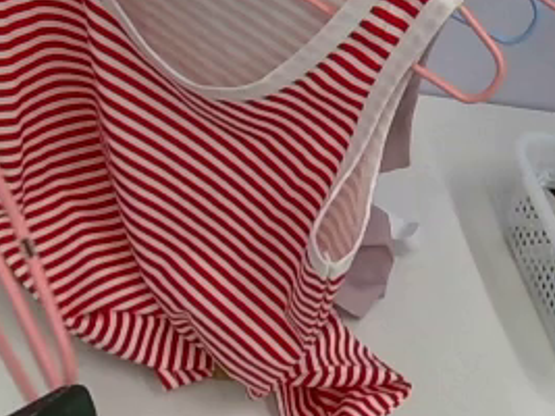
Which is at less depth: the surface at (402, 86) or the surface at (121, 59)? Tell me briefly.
the surface at (402, 86)
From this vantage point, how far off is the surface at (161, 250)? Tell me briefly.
Roughly 559 millimeters.
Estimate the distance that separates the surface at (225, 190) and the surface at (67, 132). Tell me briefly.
Close to 119 millimeters.
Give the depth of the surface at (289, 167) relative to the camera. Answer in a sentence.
I'd estimate 498 millimeters.
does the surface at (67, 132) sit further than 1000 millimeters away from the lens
No
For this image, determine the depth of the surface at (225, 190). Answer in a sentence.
The depth is 525 millimeters.
